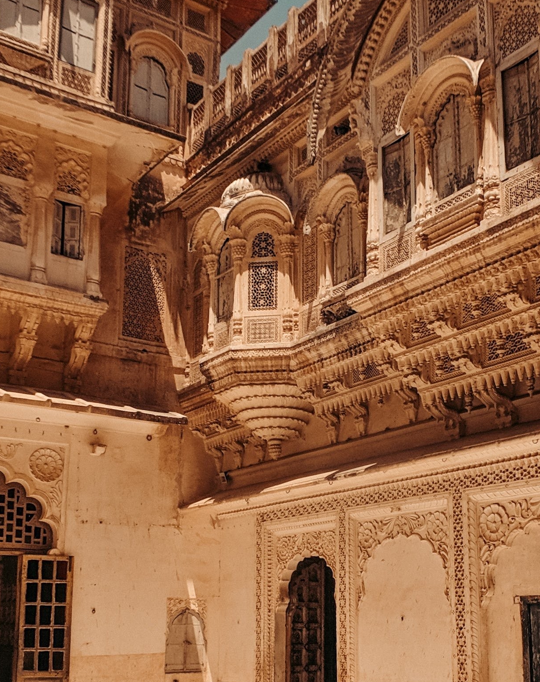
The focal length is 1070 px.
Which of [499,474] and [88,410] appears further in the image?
[88,410]

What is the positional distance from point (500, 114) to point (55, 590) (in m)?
7.12

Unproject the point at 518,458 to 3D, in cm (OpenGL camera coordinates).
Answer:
(209, -98, -923)

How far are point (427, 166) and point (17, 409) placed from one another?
526 centimetres

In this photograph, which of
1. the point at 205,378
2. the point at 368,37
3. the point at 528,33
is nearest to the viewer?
the point at 528,33

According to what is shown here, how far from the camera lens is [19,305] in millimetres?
11867

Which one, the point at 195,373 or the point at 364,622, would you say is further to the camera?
the point at 195,373

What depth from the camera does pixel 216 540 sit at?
13.6 meters

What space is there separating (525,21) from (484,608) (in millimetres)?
5091

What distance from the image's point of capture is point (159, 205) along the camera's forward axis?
1451 centimetres

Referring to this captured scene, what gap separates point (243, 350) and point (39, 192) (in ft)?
9.93

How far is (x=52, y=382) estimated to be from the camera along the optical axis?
12773mm

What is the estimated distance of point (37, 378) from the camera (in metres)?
12.6

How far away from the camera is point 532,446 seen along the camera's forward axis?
902cm

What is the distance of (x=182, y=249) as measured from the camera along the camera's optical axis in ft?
48.0

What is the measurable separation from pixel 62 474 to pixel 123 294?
8.51 ft

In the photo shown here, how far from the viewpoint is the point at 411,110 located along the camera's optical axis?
1034cm

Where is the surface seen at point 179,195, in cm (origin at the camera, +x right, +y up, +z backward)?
(-124, 201, -1455)

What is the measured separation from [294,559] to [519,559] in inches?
139

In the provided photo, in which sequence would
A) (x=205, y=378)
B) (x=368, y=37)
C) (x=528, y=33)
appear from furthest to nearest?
(x=205, y=378) → (x=368, y=37) → (x=528, y=33)

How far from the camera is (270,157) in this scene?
13.2 metres

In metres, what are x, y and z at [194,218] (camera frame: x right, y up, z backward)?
(-1.04, 1.68, -14.53)

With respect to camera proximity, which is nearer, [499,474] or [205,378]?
[499,474]
